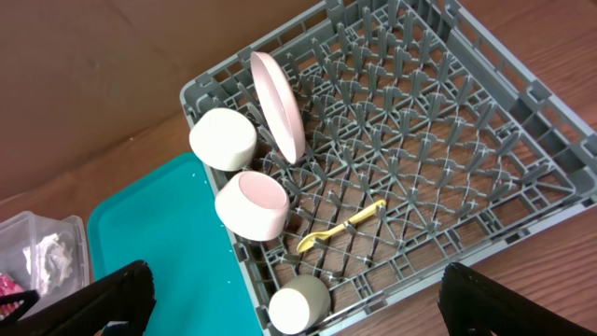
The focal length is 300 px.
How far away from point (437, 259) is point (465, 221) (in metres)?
0.070

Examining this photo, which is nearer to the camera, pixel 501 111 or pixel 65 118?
pixel 501 111

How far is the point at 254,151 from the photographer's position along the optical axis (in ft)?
1.767

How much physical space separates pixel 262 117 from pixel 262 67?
0.100 meters

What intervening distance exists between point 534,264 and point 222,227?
0.495 meters

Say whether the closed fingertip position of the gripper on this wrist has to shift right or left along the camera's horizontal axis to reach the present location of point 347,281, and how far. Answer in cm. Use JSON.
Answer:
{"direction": "right", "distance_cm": 8.0}

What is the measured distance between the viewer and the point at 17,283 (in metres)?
0.659

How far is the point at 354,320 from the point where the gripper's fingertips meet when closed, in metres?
0.329

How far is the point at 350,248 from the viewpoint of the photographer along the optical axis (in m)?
0.490

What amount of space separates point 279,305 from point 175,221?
0.306 m

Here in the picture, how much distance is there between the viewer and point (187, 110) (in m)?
0.562

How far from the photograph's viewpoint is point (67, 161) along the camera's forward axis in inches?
27.93

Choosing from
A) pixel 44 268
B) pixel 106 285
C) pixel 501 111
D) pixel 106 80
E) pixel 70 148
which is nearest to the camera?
pixel 106 285

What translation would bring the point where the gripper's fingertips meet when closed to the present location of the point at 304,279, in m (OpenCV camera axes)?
(0.013, 0.134, 0.357)

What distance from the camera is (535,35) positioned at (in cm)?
51.8

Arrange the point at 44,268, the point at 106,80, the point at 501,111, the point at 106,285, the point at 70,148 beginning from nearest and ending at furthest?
the point at 106,285 → the point at 501,111 → the point at 106,80 → the point at 44,268 → the point at 70,148

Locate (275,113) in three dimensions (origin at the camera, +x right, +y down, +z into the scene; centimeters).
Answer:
(-3.5, -9.3, 53.1)

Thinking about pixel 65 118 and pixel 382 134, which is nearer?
pixel 382 134

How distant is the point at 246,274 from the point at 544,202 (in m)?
0.430

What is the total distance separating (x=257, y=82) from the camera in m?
0.532

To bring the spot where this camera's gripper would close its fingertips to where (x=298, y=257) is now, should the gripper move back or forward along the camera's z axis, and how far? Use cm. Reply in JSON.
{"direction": "forward", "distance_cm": 40.9}

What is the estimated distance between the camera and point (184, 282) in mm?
558

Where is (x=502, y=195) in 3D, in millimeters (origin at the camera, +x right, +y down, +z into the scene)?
(305, 43, 443)

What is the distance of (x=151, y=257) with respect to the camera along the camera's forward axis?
1.947 feet

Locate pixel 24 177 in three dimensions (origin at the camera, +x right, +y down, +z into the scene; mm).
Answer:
(-640, 27, 708)

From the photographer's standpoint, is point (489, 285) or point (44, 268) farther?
point (44, 268)

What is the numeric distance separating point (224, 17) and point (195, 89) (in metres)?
0.142
